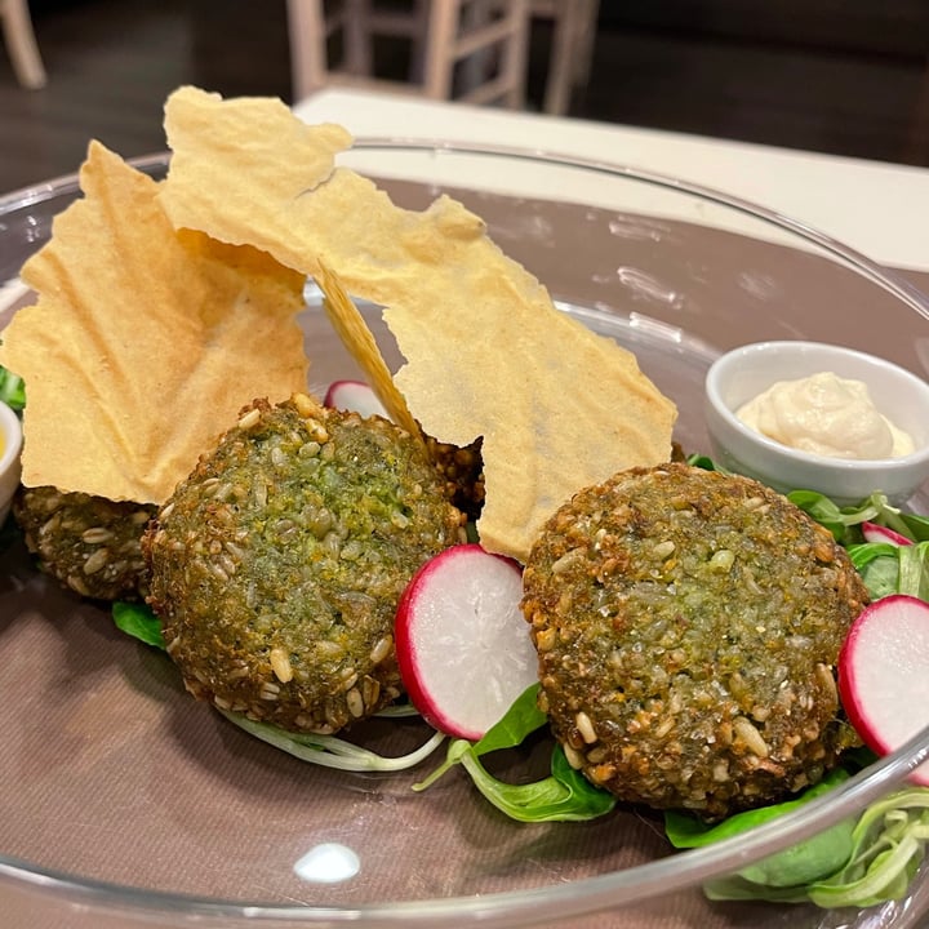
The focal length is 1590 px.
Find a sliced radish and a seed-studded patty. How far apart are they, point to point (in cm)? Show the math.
Sliced radish: at (463, 640), depth ≈ 29.2 cm
Seed-studded patty: at (690, 639), depth ≈ 27.0 cm
Gap in the image plane ≈ 3.9 cm
Depth gap = 29.2 - 27.0 = 2.2 cm
Straight-line distance = √(gap in the image plane² + depth gap²) = √(3.9² + 2.2²) = 4.5 cm
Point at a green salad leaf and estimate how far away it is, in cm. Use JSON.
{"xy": [532, 795], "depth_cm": 28.2}
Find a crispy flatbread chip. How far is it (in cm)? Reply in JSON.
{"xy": [429, 309], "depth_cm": 33.4}
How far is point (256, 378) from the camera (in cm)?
34.0
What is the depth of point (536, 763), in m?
0.294
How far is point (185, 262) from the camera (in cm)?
34.8
